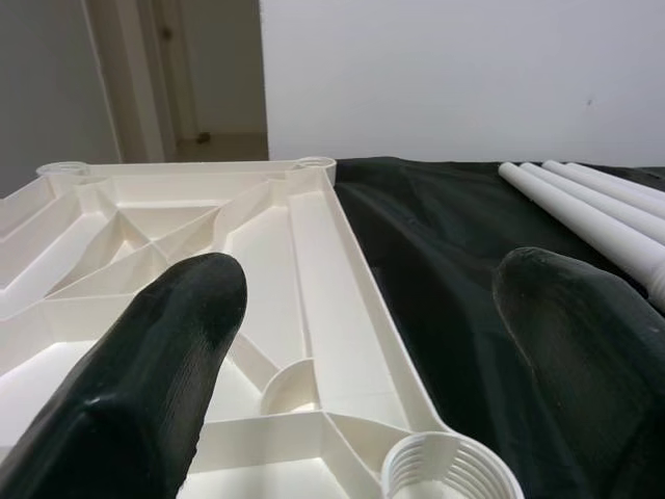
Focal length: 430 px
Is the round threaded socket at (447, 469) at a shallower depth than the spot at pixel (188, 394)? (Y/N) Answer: N
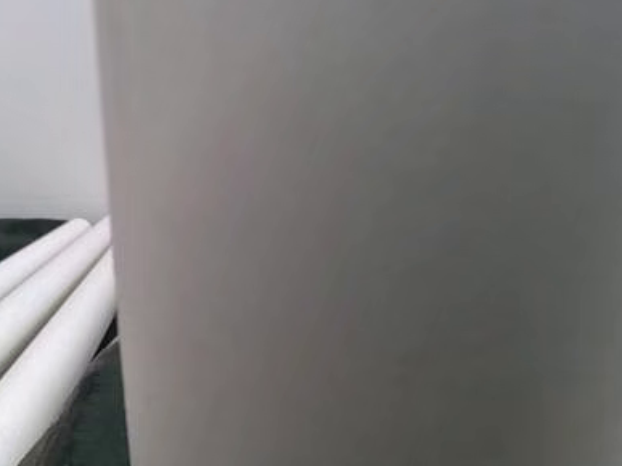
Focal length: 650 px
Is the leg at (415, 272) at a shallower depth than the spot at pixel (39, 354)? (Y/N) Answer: Y
